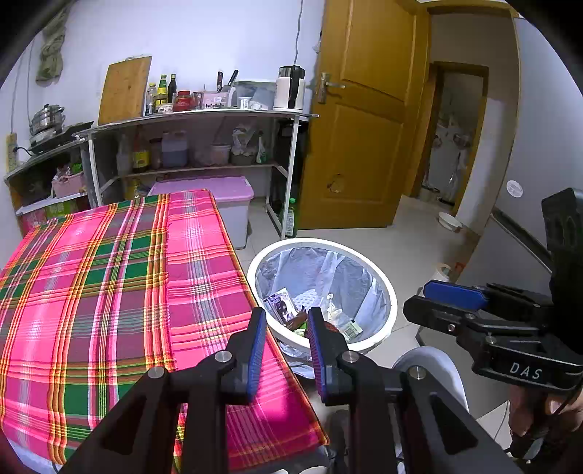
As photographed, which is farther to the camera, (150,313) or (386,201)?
(386,201)

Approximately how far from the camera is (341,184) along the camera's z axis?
1.338m

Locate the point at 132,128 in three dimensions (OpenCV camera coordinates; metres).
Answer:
(-0.881, -0.716, 0.881)

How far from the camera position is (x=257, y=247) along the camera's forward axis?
1.258 meters

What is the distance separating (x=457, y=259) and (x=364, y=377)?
1919 millimetres

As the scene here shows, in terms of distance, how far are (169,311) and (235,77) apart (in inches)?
55.81

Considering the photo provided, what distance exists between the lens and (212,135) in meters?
1.217

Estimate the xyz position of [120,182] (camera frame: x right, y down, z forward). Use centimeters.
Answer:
(-108.0, -46.1, 107.7)

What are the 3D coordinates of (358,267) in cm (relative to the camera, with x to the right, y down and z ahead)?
(13.6, 2.3, 42.4)

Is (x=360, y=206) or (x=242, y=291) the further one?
(x=360, y=206)

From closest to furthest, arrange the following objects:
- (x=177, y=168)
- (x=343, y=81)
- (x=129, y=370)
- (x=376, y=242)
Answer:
(x=129, y=370), (x=343, y=81), (x=177, y=168), (x=376, y=242)

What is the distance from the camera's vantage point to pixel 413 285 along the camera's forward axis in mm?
1135

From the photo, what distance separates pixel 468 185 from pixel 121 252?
2.781 m

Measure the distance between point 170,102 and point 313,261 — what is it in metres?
1.247

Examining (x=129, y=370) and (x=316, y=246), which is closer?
(x=129, y=370)

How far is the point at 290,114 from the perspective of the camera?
881 mm

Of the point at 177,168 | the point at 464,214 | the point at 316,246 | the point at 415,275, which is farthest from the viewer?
the point at 464,214

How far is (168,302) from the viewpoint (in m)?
0.237

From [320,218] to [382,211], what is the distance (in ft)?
1.717

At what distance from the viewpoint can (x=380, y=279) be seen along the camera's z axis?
0.379 meters

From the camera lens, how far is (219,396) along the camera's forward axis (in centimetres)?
6.0

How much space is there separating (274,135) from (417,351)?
4.558ft

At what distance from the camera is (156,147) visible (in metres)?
1.026
